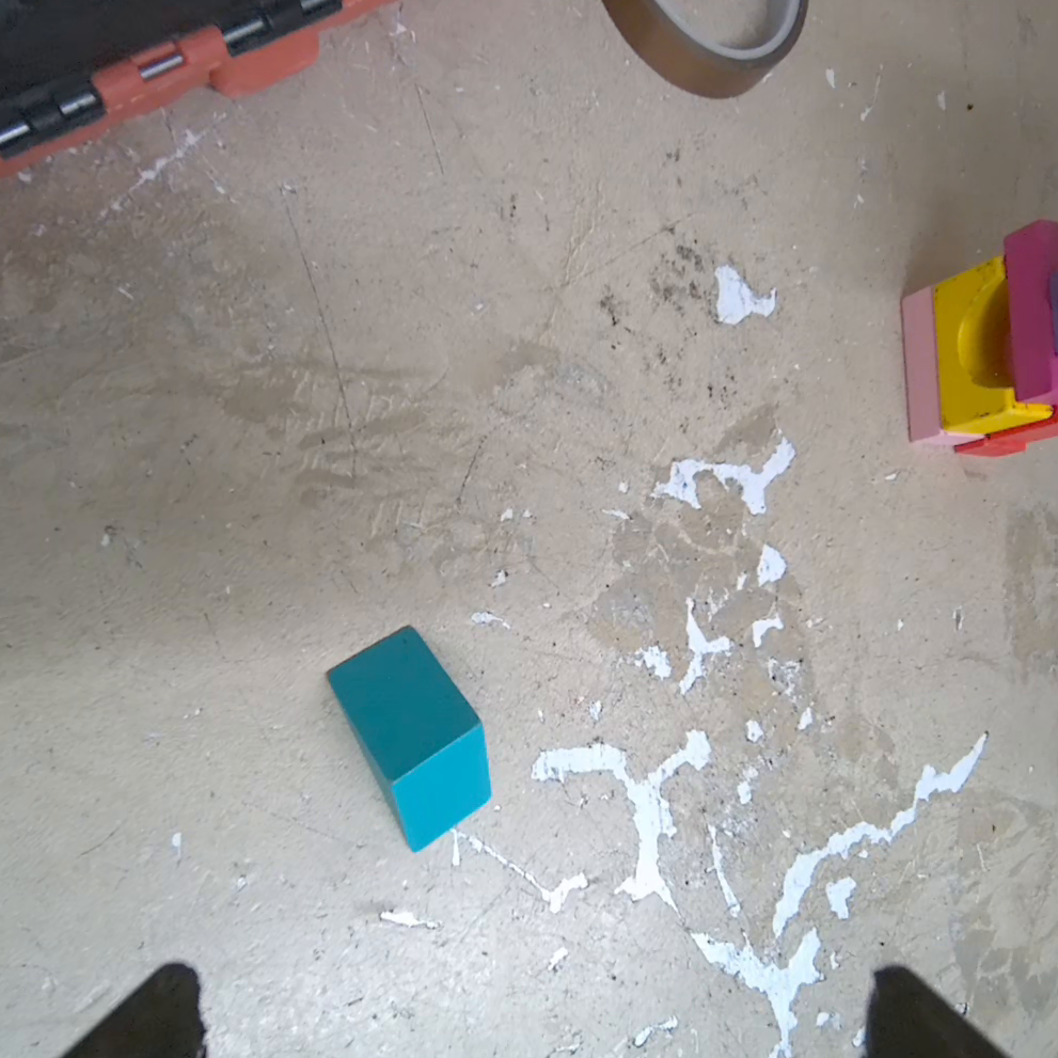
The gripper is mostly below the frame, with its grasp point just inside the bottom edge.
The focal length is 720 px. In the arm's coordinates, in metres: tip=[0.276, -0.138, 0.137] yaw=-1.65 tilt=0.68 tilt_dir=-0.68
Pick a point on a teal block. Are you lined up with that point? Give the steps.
Teal block: at (412, 738)
Spot straight below the gripper: (344, 827)
Offset right in the picture ≈ 0.013 m
Offset up in the picture ≈ 0.026 m
Picture right, in the arm's axes = (cos(yaw), sin(yaw)) = (cos(-1.65), sin(-1.65)) = (-0.079, -0.997)
Picture up, in the arm's axes = (-sin(yaw), cos(yaw)) = (0.997, -0.079)
Move = offset right · picture right + offset up · picture up = 0.013 · (-0.079, -0.997) + 0.026 · (0.997, -0.079) = (0.025, -0.015) m
Target = tip + move = (0.276, -0.138) + (0.025, -0.015) = (0.301, -0.153) m
Distance to move = √(0.025² + (-0.015)²) = 0.029 m
Lined up (within 0.02 m)? 0.029 ≥ 0.02, so no
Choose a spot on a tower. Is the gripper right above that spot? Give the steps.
Tower: at (1001, 351)
Spot straight below the gripper: (344, 827)
Offset right in the picture ≈ 0.247 m
Offset up in the picture ≈ 0.159 m
Picture right, in the arm's axes = (cos(yaw), sin(yaw)) = (cos(-1.65), sin(-1.65)) = (-0.079, -0.997)
Picture up, in the arm's axes = (-sin(yaw), cos(yaw)) = (0.997, -0.079)
Move = offset right · picture right + offset up · picture up = 0.247 · (-0.079, -0.997) + 0.159 · (0.997, -0.079) = (0.139, -0.259) m
Target = tip + move = (0.276, -0.138) + (0.139, -0.259) = (0.415, -0.397) m
Distance to move = √(0.139² + (-0.259)²) = 0.294 m
Lined up (within 0.02 m)? 0.294 ≥ 0.02, so no
